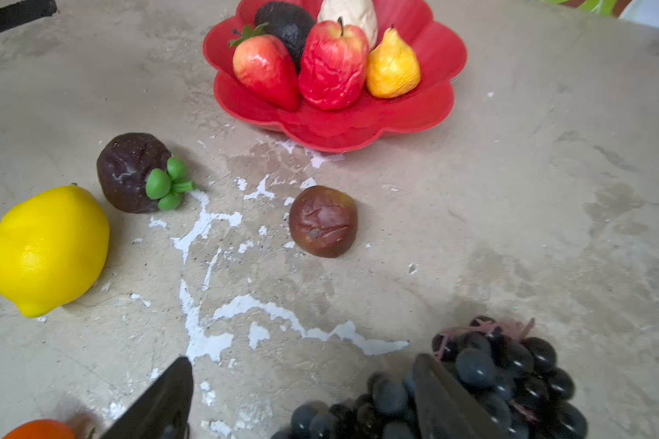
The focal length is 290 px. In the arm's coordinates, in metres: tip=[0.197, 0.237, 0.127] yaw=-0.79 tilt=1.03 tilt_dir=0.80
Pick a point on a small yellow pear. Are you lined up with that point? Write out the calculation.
Small yellow pear: at (392, 67)
Spot straight below the gripper: (303, 388)
Error right in the image ≈ 0.090 m
Error up in the image ≈ 0.249 m
Image right, in the arm's axes = (cos(yaw), sin(yaw)) = (cos(-0.79), sin(-0.79)) = (0.704, -0.710)
Image up, in the arm's axes = (-sin(yaw), cos(yaw)) = (0.710, 0.704)
Move = error right · image right + error up · image up = 0.090 · (0.704, -0.710) + 0.249 · (0.710, 0.704) = (0.240, 0.111) m
Goal = tip + move = (0.197, 0.237) + (0.240, 0.111) = (0.437, 0.348) m
Distance to move = √(0.240² + 0.111²) = 0.264 m
Lined up (within 0.02 m)? 0.264 ≥ 0.02, so no
